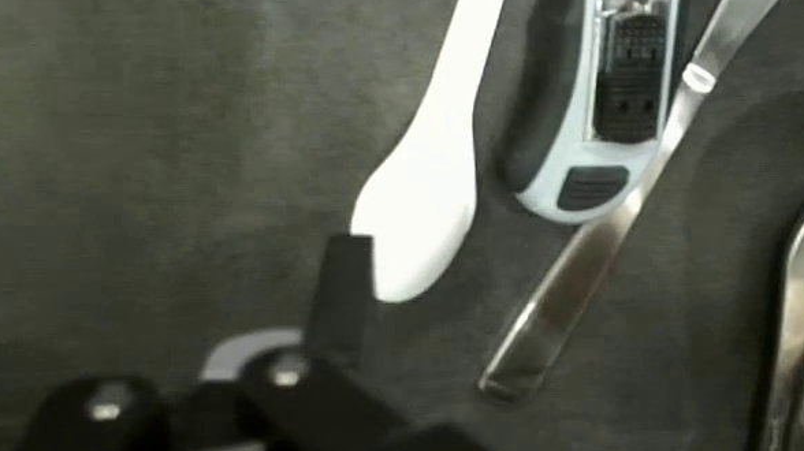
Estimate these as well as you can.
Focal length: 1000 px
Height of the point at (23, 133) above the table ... 0.0 cm
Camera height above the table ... 26.6 cm
